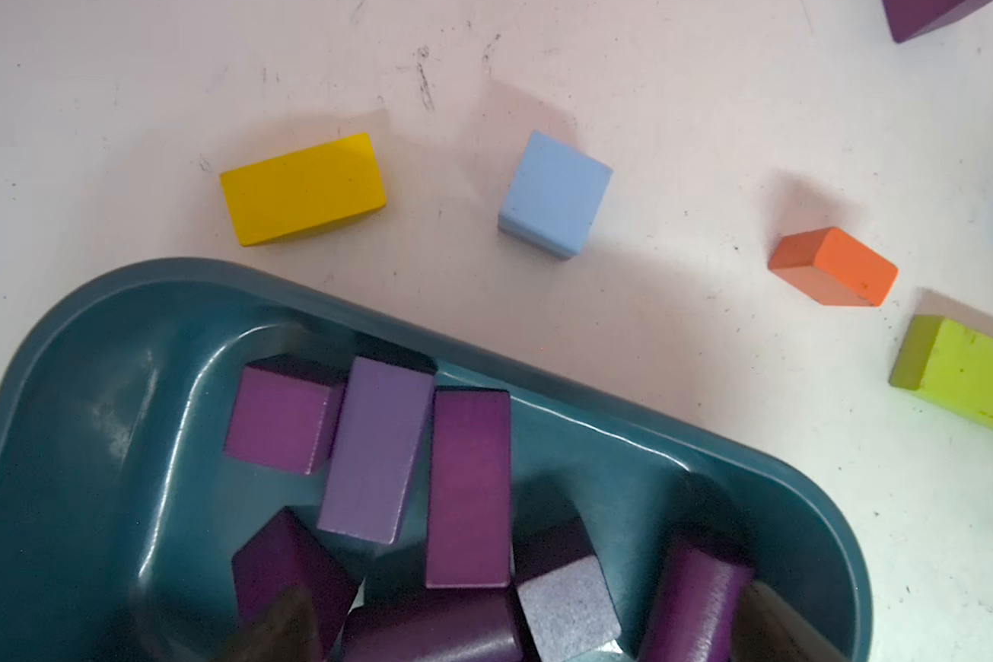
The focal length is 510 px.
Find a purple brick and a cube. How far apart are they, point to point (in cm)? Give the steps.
Purple brick: at (389, 394), depth ≈ 18.0 cm
Cube: at (556, 188), depth ≈ 16.9 cm
Gap in the image plane ≈ 8.7 cm
Depth gap = 18.0 − 16.9 = 1.1 cm
Distance = √(gap in the image plane² + depth gap²) = √(8.7² + 1.1²) = 8.8 cm
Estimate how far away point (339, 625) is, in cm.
17.9
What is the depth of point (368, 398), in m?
0.180
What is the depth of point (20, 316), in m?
0.188
